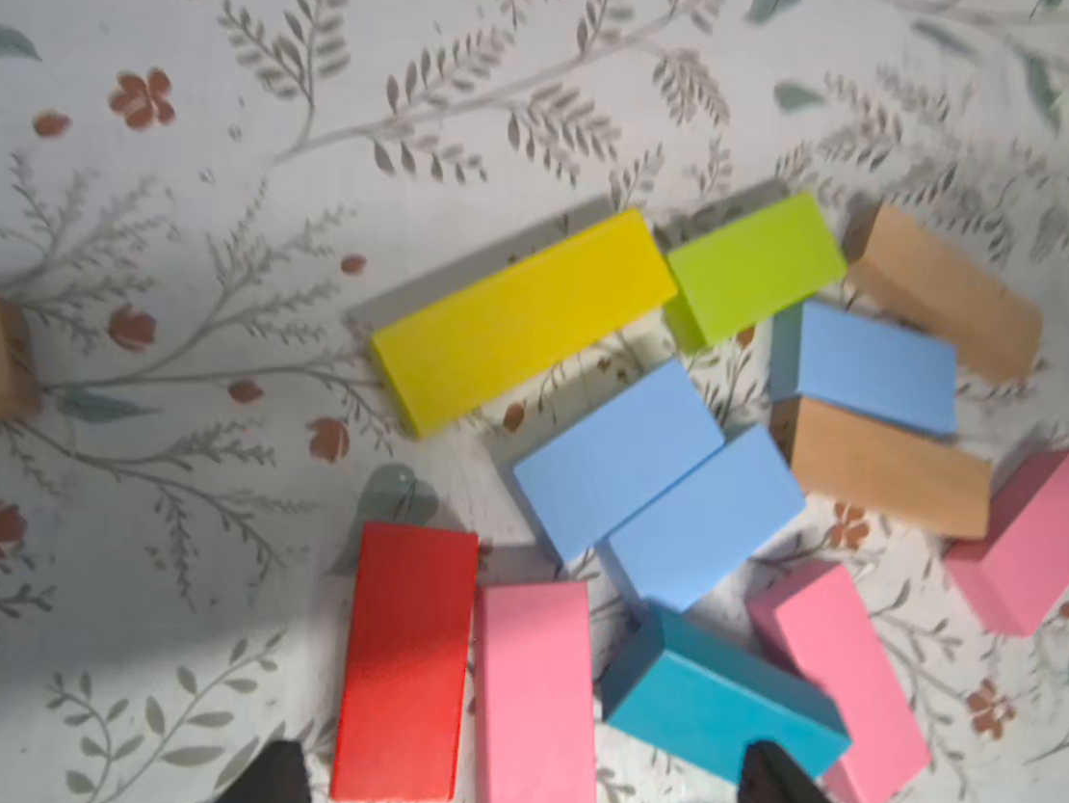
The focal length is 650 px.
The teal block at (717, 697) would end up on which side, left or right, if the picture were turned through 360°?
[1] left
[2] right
[2]
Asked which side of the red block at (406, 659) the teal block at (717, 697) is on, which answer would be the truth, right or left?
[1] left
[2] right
[2]
